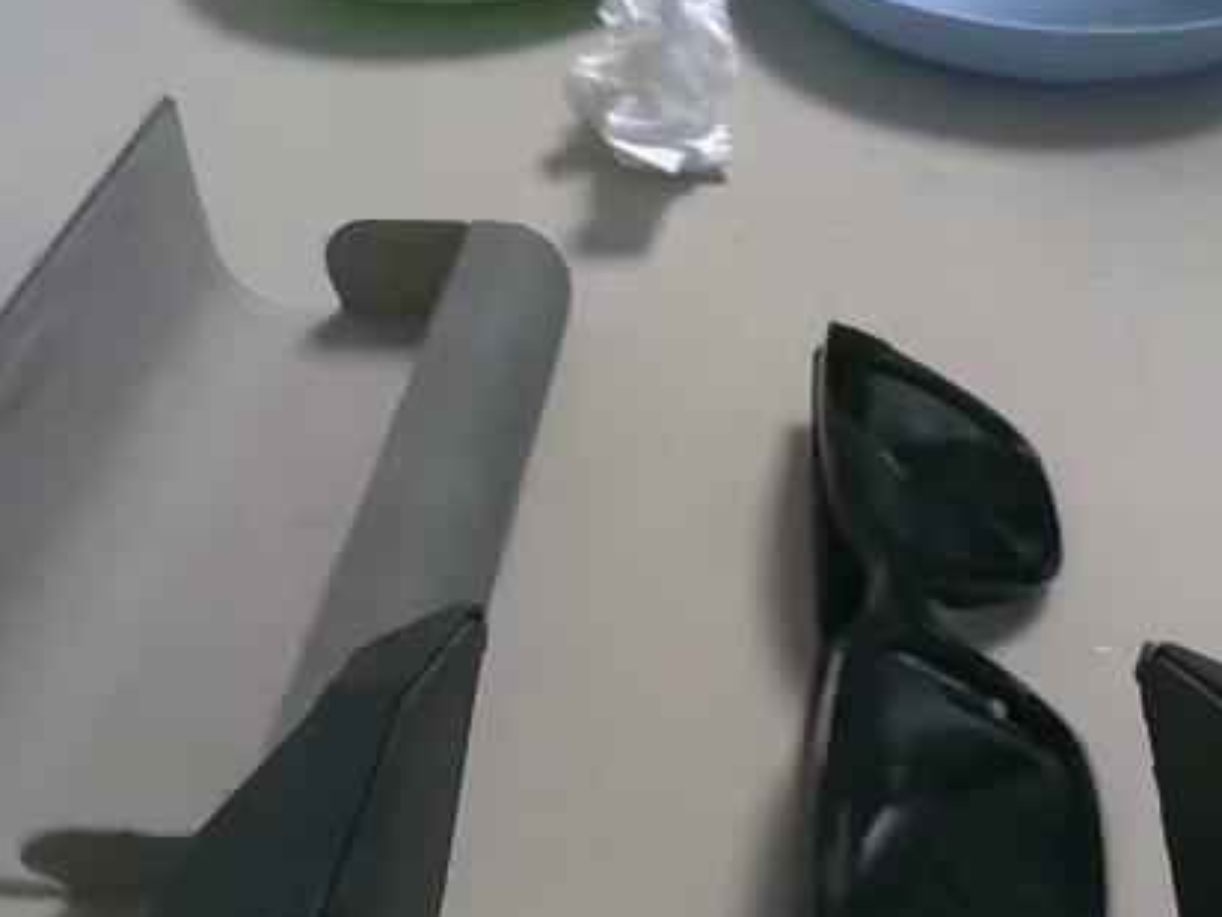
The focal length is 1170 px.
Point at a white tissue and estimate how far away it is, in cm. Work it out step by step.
Location: (654, 93)
Endpoints: (581, 54), (738, 65)
Apparent size = sqrt((738 - 581)^2 + (65 - 54)^2) = 157 px
True size: about 4.5 cm
Depth = focal length * true size / apparent size = 1170 * 4.5 / 157 = 33.5 cm
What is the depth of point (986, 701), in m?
0.208
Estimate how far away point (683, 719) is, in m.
0.220
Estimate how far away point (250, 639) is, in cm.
23.4
